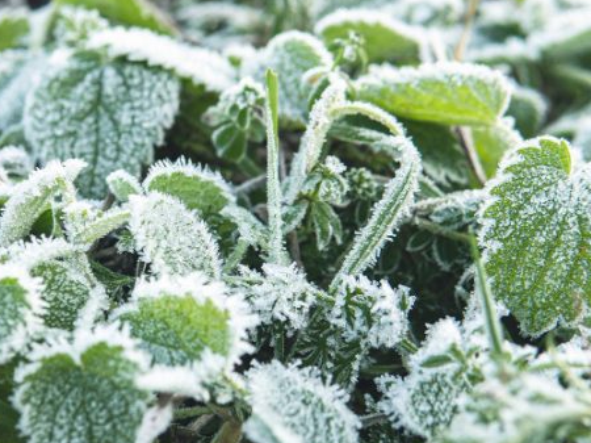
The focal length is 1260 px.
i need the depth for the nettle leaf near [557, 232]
24.6 cm.
